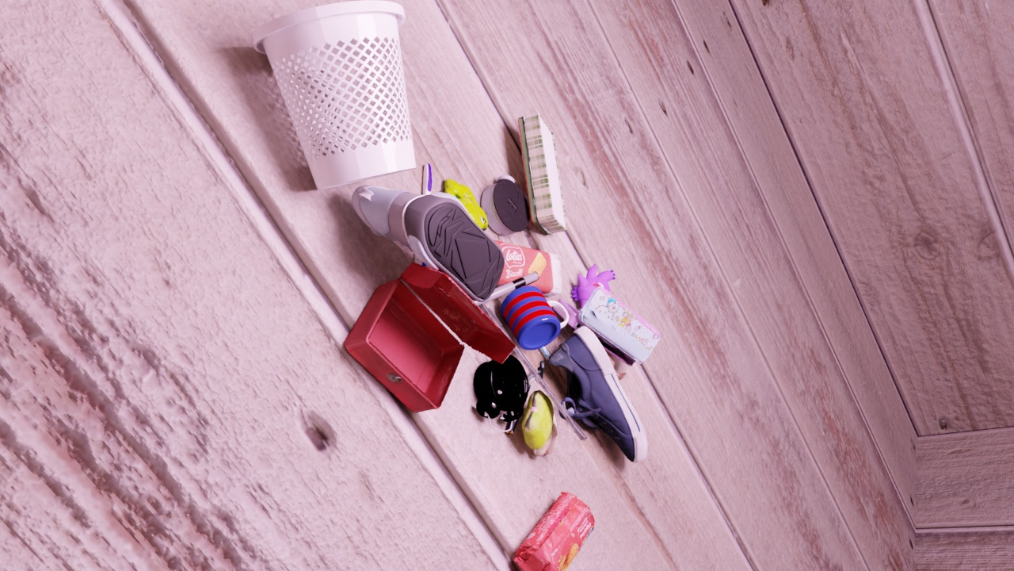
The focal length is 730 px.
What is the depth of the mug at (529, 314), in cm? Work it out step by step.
Edge pixels: (508, 294), (554, 339)
Physical span across the line of sight ≈ 10.6 cm
Span in the image = √((554 − 508)² + (339 − 294)²) = 64 px
Distance = focal length × physical span / span in the image = 730 × 10.6 / 64 = 120.9 cm
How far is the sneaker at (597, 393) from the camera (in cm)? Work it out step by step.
Edge pixels: (574, 330), (638, 462)
Physical span across the line of sight ≈ 26.0 cm
Span in the image = √((638 − 574)² + (462 − 330)²) = 147 px
Distance = focal length × physical span / span in the image = 730 × 26.0 / 147 = 129.1 cm
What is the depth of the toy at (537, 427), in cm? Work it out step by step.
Edge pixels: (538, 390), (538, 456)
Physical span across the line of sight ≈ 10.7 cm
Span in the image = 456 − 390 = 66 px
Distance = focal length × physical span / span in the image = 730 × 10.7 / 66 = 118.3 cm
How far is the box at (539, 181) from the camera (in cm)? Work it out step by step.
Edge pixels: (533, 115), (550, 234)
Physical span across the line of sight ≈ 22.0 cm
Span in the image = √((550 − 533)² + (234 − 115)²) = 120 px
Distance = focal length × physical span / span in the image = 730 × 22.0 / 120 = 133.8 cm
